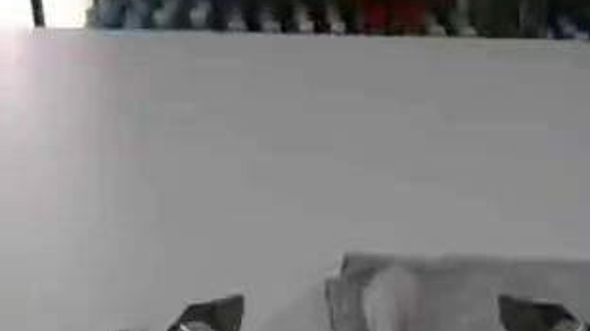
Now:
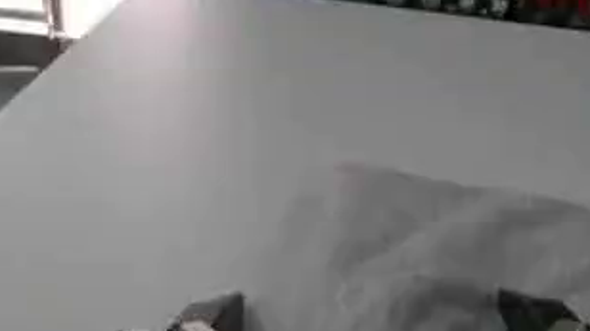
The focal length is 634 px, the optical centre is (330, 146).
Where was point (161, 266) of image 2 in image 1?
out of view
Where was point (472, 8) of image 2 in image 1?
[312, 31]
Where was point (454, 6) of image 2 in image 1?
[296, 31]
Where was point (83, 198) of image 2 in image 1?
out of view
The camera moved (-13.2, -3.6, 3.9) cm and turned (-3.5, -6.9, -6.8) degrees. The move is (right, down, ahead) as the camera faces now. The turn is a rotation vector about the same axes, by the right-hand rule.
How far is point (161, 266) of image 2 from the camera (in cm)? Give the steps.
Same point in image 1: out of view, so can't triangulate
Depth: about 24.2 cm
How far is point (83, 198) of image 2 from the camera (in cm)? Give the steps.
Same point in image 1: out of view, so can't triangulate
Depth: about 27.2 cm
